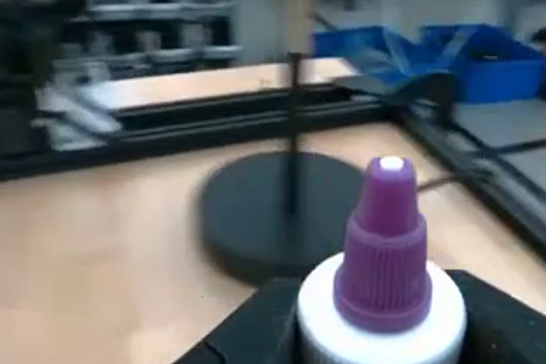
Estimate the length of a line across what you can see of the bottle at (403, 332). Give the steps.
True span ≈ 2.4 cm
Endpoints: (300, 331), (463, 333)
Span in the image = √((463 - 300)² + (333 - 331)²) = 163 px
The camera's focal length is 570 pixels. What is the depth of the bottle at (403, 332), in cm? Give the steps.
Depth = focal length · true span / span in the image = 570 · 2.4 / 163 = 8.4 cm
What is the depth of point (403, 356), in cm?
8.1
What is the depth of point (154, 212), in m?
0.459
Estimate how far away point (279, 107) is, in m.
0.597
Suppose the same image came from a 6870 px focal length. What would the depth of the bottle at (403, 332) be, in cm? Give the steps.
Depth = focal length · true span / span in the image = 6870 · 2.4 / 163 = 101.2 cm
